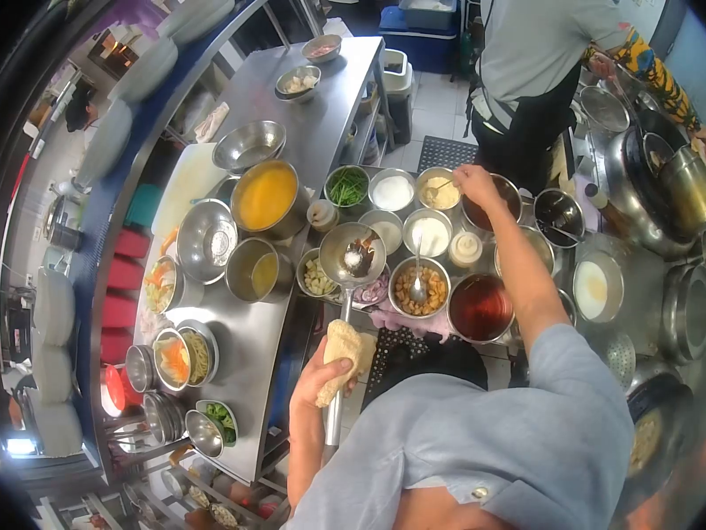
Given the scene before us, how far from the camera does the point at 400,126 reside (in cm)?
136.2

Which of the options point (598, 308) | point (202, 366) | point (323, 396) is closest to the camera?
point (323, 396)

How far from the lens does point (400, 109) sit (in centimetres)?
123.1

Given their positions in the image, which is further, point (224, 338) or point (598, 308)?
point (224, 338)

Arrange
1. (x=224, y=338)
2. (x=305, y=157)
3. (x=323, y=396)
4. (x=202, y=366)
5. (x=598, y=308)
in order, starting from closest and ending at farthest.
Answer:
(x=323, y=396) → (x=598, y=308) → (x=202, y=366) → (x=224, y=338) → (x=305, y=157)

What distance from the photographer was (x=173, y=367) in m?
0.602

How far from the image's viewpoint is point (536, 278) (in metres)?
0.352

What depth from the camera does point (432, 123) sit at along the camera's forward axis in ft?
5.070

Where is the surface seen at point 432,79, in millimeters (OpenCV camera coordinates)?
(555, -1332, 1541)

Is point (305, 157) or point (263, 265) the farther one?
point (305, 157)

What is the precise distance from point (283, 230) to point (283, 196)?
9.2 cm

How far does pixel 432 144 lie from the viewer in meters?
1.505

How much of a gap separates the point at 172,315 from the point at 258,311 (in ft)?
1.318

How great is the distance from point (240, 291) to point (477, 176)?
62.0 cm

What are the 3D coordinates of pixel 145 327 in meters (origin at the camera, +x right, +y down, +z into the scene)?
(-0.767, 0.227, 0.759)

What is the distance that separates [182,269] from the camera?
66.1cm

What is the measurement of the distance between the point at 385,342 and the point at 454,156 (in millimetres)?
1139

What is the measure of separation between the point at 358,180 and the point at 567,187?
640 mm

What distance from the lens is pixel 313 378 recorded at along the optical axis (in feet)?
1.319

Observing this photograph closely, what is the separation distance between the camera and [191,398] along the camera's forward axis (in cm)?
64.8

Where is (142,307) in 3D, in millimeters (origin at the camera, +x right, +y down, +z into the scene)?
(-800, 157, 785)

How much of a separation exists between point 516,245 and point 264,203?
22.31 inches

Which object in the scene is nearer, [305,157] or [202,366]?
[202,366]
